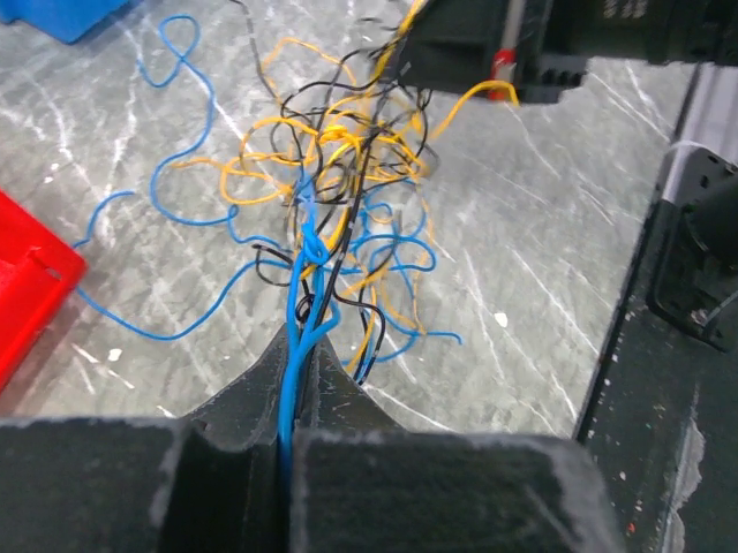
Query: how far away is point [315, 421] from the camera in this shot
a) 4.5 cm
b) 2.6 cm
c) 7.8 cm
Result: c)
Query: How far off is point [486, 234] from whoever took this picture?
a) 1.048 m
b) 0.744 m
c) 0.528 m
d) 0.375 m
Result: d)
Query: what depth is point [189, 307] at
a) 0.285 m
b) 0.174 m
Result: a)
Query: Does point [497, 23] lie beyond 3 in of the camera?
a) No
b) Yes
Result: b)
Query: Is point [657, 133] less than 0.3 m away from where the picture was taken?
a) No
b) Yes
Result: a)
